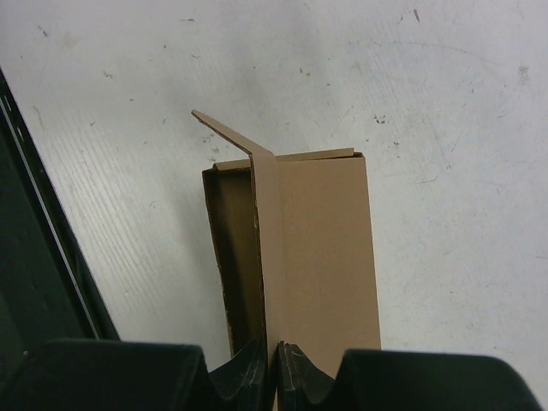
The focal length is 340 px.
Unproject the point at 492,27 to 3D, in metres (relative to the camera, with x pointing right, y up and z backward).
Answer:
(0.217, 0.174, -0.328)

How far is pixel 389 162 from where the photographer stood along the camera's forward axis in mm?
294

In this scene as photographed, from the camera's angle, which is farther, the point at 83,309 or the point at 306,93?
the point at 306,93

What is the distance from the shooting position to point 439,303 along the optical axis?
0.297 metres

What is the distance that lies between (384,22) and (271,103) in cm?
13.3

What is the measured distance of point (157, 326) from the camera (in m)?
0.243

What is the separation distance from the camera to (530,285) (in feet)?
1.053

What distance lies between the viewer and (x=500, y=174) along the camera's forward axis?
0.320 m

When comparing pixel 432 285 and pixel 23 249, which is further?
pixel 432 285

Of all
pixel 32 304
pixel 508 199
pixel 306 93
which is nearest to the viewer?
pixel 32 304

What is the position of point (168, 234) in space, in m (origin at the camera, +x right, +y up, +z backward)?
(-0.077, -0.022, -0.249)

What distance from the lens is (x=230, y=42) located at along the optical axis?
26.8 centimetres

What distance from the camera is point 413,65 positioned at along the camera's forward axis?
1.000 feet

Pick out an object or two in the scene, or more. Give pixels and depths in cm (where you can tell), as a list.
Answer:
- dark strip (39, 258): 22.9 cm
- paper box (321, 249)

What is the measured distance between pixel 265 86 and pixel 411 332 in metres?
0.242

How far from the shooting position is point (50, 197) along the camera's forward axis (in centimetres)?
23.2

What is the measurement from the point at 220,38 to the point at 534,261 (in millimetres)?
355

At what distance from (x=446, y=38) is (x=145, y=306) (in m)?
0.353
